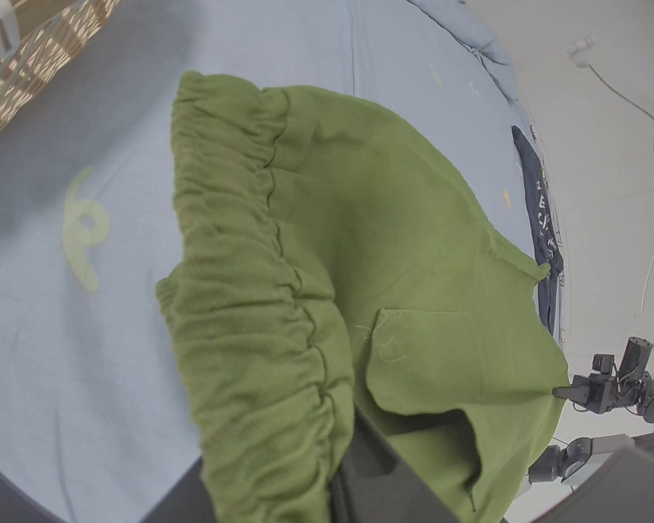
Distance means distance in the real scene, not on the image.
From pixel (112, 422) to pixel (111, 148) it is 12.4 cm.
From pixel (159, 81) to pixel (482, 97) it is 60.9 cm.
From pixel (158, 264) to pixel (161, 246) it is 0.8 cm.
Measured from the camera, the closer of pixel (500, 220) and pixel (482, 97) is pixel (500, 220).
